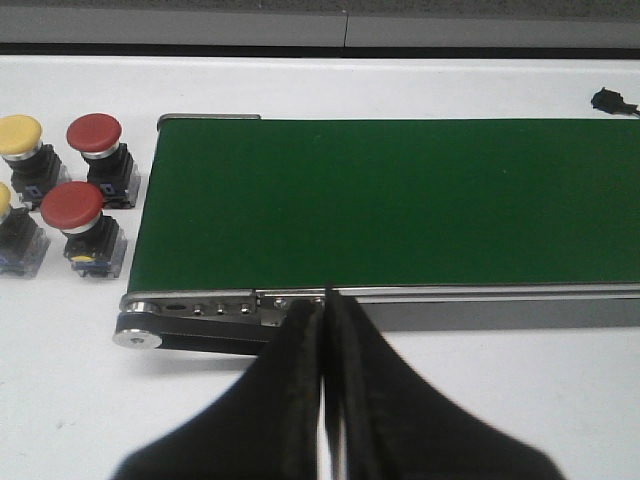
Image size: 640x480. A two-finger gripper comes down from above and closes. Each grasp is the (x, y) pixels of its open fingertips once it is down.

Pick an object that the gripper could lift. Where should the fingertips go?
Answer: [[42, 250], [127, 209]]

